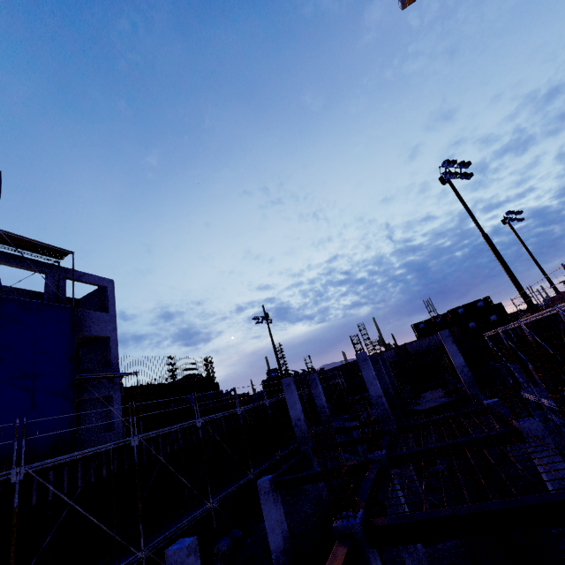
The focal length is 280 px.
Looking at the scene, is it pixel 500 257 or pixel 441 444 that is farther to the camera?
pixel 500 257

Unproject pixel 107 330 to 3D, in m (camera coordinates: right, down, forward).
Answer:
(-12.51, 3.44, 20.17)

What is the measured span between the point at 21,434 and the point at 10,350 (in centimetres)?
392

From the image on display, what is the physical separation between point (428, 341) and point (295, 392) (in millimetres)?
33395

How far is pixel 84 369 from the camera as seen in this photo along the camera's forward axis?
58.2ft

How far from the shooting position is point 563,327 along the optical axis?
43.3 feet

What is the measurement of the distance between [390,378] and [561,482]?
16.2 meters

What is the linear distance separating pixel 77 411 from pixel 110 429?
3605 mm

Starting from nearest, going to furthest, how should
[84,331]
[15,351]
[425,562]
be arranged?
[425,562] < [15,351] < [84,331]

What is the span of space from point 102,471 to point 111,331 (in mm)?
10744

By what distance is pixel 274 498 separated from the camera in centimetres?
1180

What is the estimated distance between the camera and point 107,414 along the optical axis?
19.0 metres

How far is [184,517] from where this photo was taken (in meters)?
13.3

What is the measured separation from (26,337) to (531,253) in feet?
144

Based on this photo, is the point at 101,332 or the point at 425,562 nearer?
the point at 425,562

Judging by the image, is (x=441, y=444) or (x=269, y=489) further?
(x=269, y=489)

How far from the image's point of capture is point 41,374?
14.2 metres

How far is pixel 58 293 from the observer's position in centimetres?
1655

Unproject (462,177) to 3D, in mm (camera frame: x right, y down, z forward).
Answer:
(13136, -7649, 20656)

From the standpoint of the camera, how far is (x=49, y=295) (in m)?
17.7

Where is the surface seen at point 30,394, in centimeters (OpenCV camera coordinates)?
(-1202, 532, 1347)

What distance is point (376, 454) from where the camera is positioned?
1062 cm

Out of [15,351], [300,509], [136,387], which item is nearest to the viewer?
[15,351]
